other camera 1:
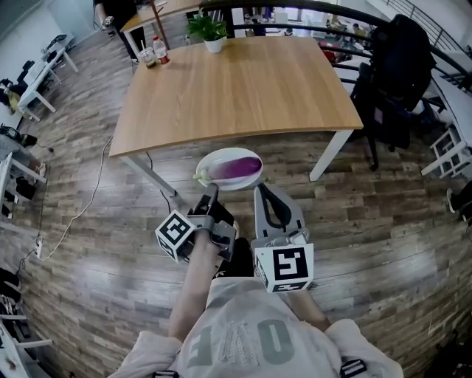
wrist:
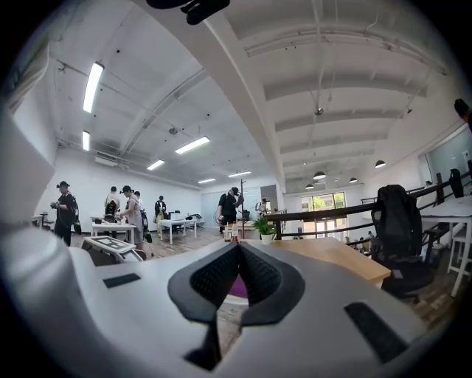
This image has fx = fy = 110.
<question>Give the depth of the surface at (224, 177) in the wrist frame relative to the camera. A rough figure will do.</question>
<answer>22 ft</answer>
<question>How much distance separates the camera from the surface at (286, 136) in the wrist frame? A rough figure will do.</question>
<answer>12 ft</answer>
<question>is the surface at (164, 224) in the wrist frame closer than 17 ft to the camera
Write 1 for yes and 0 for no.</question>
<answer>1</answer>
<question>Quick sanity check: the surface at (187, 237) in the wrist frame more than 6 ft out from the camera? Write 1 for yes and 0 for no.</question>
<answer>1</answer>
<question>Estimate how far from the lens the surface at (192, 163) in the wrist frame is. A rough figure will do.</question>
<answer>18 ft</answer>
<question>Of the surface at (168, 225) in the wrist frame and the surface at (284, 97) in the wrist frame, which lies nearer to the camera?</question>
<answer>the surface at (284, 97) in the wrist frame</answer>
